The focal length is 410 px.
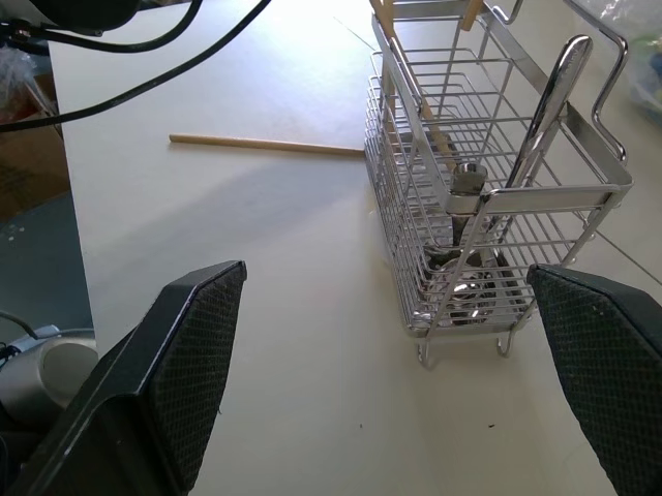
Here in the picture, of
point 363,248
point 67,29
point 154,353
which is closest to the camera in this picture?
point 154,353

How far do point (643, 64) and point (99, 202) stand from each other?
0.565 m

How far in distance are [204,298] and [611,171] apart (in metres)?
0.187

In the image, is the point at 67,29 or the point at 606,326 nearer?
the point at 606,326

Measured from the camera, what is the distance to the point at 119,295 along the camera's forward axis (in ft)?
1.008

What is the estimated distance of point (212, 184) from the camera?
0.383m

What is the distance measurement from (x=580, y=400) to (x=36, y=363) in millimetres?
444

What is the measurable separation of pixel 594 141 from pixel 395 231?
0.135m

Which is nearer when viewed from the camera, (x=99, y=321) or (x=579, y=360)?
(x=579, y=360)

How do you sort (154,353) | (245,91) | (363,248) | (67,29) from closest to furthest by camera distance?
(154,353) → (67,29) → (363,248) → (245,91)

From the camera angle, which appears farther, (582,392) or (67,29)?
(67,29)

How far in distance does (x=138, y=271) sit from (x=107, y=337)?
5.8 cm

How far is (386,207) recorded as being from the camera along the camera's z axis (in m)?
0.335

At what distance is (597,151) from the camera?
0.611 feet

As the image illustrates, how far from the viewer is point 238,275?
0.099 meters

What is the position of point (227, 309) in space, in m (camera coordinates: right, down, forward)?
(-0.022, 0.013, 0.089)

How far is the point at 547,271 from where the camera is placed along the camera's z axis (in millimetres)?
94

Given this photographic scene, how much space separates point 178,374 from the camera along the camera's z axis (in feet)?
0.211

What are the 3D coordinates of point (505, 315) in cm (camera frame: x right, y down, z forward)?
(11.4, 4.2, 25.8)

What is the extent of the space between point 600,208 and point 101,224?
1.189 feet

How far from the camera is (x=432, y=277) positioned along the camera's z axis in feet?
0.796

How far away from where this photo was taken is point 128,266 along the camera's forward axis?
0.325 metres

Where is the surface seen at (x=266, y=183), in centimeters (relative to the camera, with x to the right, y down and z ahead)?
(-5.6, -6.1, 38.3)
